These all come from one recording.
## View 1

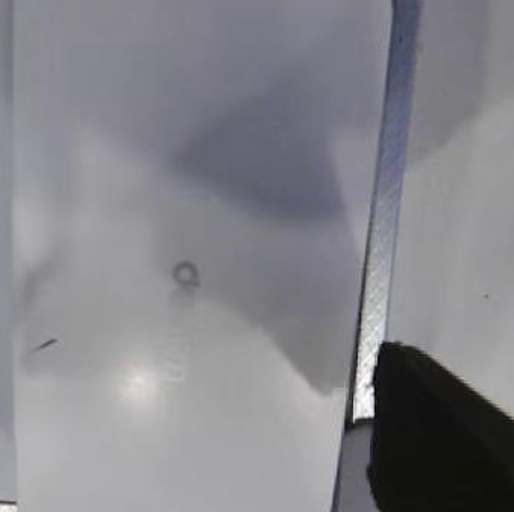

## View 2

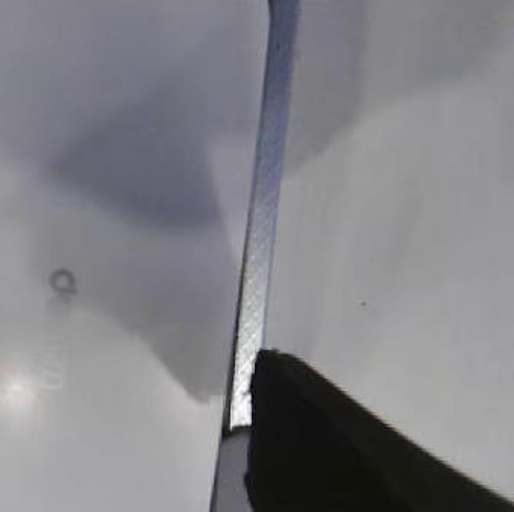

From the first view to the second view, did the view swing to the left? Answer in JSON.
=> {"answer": "no"}
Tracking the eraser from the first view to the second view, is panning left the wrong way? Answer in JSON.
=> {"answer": "no"}
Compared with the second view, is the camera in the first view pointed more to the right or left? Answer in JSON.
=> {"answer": "left"}
